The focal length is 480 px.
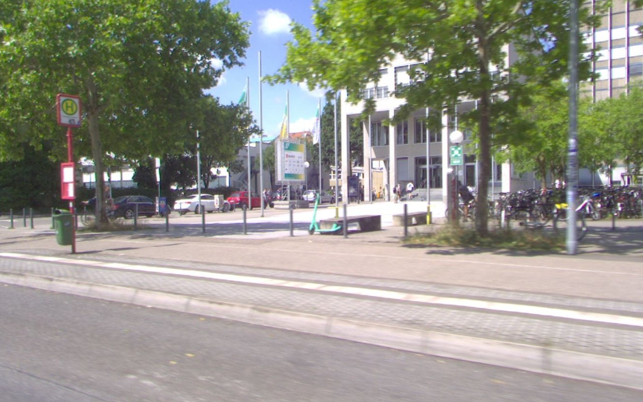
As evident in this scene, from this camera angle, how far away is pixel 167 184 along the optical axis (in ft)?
169

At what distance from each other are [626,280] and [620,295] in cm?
102

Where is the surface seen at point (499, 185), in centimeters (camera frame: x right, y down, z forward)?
(1790, -146, 4812)

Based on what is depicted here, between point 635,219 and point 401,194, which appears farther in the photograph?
point 401,194

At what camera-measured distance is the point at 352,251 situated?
9.34 metres

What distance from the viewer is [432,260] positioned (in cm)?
805

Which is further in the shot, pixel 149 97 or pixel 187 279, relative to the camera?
pixel 149 97

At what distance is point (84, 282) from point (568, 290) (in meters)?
6.59

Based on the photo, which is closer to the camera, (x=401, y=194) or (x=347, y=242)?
(x=347, y=242)

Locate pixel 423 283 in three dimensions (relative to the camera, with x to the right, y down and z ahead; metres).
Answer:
(1.36, 1.05, 6.35)

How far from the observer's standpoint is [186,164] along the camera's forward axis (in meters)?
51.7

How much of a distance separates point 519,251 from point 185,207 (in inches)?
1086

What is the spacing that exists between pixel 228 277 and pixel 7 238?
11879mm

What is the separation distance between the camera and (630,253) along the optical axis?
8.85 m

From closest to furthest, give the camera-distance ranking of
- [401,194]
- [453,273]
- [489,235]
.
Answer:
1. [453,273]
2. [489,235]
3. [401,194]

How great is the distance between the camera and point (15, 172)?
36856 mm

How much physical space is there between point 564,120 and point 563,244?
11.7 meters

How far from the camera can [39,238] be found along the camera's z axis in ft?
47.3

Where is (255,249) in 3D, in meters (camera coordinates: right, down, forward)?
(-1.38, 0.97, 9.95)

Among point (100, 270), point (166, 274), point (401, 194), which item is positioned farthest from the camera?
point (401, 194)

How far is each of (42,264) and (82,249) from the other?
2126 mm

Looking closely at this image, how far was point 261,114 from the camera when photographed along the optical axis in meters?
30.0

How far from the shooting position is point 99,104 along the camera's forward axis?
672 inches
